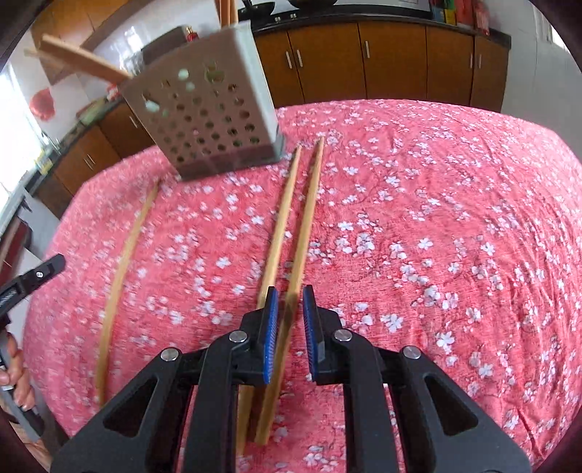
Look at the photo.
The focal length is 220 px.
Please compare pixel <183, 245> and pixel <354, 247> and say which is nearer to the camera.
pixel <354, 247>

Of the two, pixel <376, 145> and pixel <381, 252>, which is closest to the camera?
pixel <381, 252>

Depth estimate for pixel <333, 51>, please. Report lengths in cm. Just the number.
89.6

Tell me the distance from the viewpoint to pixel <396, 234>. Report lengths in cm. Just the number.
14.5

How far away does pixel <266, 44> sit from the point where this was shot, in cm? Just the number.
86.4

how far away is pixel <396, 234> from pixel <381, 252>
Report lengths in cm. Just the number.
1.9

